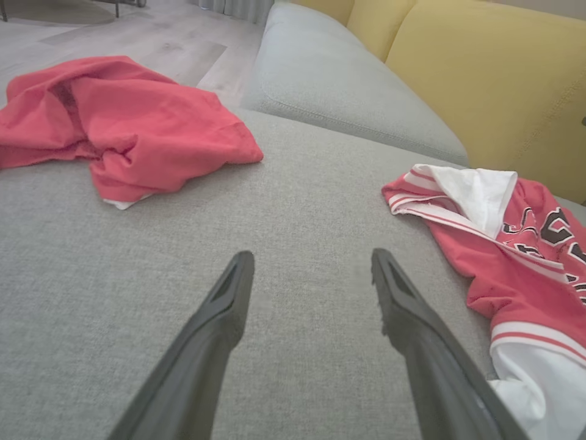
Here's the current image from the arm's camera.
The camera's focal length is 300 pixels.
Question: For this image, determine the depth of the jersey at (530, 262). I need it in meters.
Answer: Its depth is about 0.224 m.

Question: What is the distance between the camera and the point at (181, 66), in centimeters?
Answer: 141.2 cm from the camera.

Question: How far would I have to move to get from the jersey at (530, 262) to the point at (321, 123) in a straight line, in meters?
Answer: Straight line: 0.459 m.

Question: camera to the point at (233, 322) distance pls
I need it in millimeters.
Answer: Roughly 80 mm from the viewpoint.

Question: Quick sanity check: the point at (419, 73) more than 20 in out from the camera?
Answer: yes

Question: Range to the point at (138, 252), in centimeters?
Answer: Somewhere near 19.6 cm.

